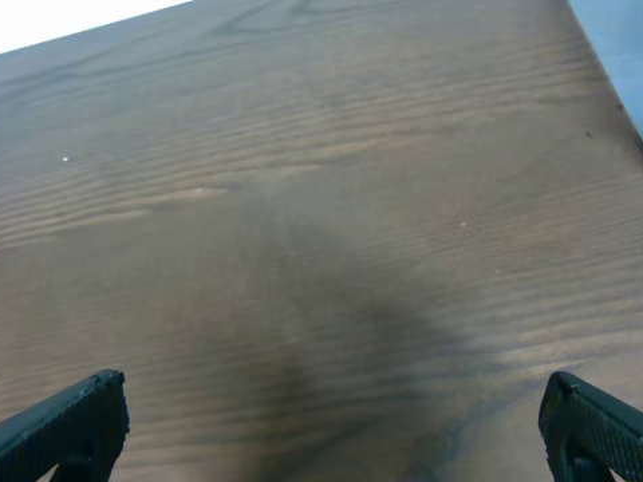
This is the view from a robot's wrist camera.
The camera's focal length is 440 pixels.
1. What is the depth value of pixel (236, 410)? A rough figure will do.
23 cm.
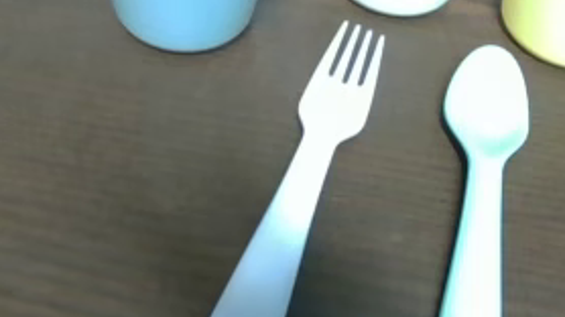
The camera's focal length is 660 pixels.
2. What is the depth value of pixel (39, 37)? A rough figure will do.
26 cm.
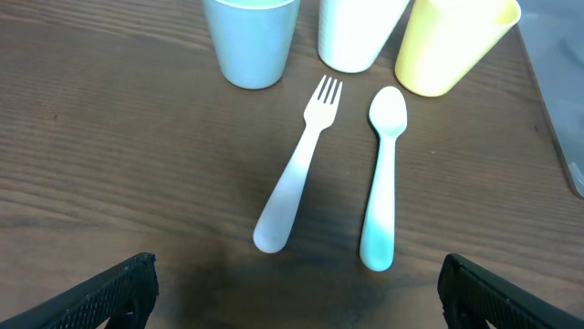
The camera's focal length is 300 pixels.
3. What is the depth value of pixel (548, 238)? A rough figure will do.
22 cm.
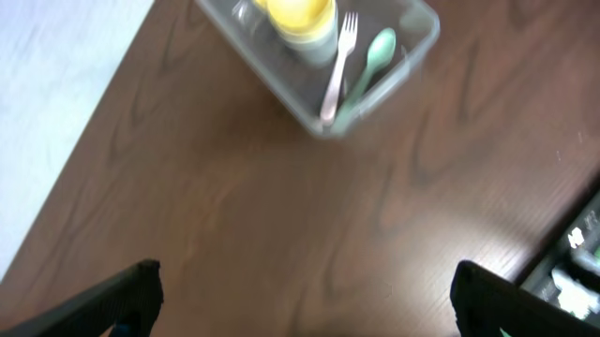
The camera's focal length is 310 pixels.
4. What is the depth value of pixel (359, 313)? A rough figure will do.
43 cm.
